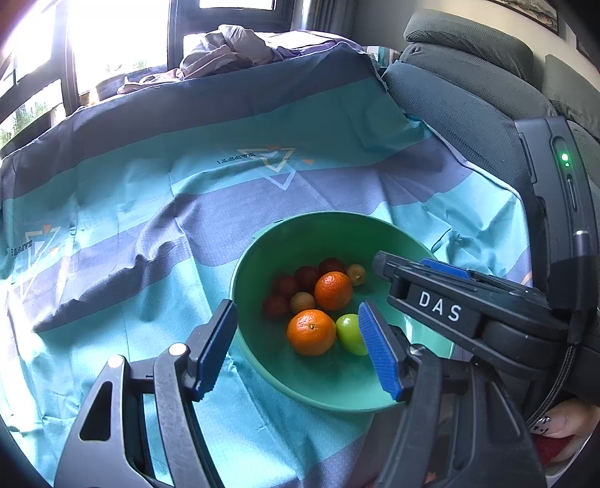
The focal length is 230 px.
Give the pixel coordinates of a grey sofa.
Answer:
(468, 86)

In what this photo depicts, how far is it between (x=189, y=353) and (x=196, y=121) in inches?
21.84

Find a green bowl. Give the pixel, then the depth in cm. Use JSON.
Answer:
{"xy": [262, 244], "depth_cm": 21.9}

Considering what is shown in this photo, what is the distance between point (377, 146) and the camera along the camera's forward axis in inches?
21.07

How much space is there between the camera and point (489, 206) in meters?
0.38

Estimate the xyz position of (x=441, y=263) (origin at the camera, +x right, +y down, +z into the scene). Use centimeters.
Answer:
(11.2, 1.4, 15.7)

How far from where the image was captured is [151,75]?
0.43m

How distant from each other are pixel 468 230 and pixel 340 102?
45.1 cm

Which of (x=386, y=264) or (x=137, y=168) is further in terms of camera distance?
(x=137, y=168)

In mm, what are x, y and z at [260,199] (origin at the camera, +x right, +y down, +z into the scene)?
(-68, -77, 374)

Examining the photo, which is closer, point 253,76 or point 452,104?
point 253,76

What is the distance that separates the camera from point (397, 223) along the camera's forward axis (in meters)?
0.38

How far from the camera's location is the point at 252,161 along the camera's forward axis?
442mm

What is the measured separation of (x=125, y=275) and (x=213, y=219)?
159 millimetres

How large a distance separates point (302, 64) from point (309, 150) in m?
0.23

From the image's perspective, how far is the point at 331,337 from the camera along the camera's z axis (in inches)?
7.71

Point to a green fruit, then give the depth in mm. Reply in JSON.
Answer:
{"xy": [348, 332], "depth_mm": 201}

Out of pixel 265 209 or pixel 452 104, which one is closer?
pixel 265 209

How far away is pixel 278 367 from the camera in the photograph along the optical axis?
0.627ft

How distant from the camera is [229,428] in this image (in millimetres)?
144

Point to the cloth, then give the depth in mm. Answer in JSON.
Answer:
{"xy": [150, 232], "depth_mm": 273}
